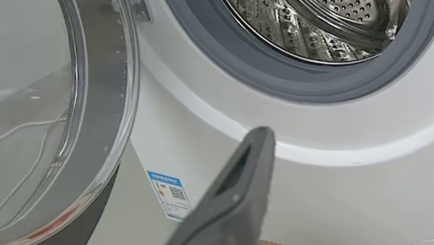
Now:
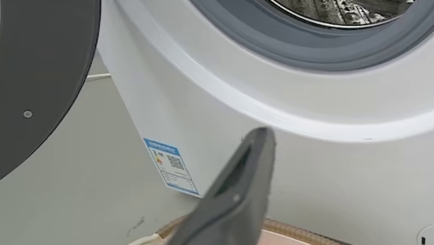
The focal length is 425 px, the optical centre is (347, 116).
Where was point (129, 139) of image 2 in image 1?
[128, 174]
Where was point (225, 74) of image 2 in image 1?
[225, 108]
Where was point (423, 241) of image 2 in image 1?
out of view
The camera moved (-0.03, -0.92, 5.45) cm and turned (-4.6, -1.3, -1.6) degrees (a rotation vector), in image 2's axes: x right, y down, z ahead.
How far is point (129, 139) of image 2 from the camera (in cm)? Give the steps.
In image 1: (128, 174)
Lens distortion: small
With the camera's turn undone = (128, 174) rotated by (4.6, 1.3, 1.6) degrees = (141, 133)
Parallax in x = 141 - 129 = 12 px
Pixels from centre = 141 - 347 = -206 px
Depth = (focal length * move right - pixels from centre * move ahead) / parallax = (425 * (-0.03) - (-206) * 5.45) / 12 = (-12.75 - (-1122.7)) / 12 = 1109.95 / 12 = 92.5 cm
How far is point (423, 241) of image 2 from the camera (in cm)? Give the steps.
In image 1: out of view, so can't triangulate
Depth ≈ 55.0 cm
